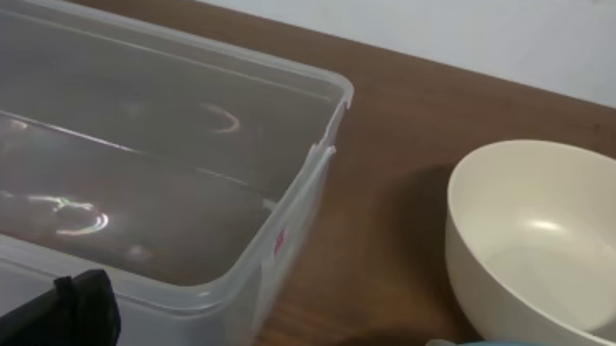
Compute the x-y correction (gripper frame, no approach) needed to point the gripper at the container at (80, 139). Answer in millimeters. 219 left and 117 down
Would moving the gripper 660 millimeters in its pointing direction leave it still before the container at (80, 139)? No
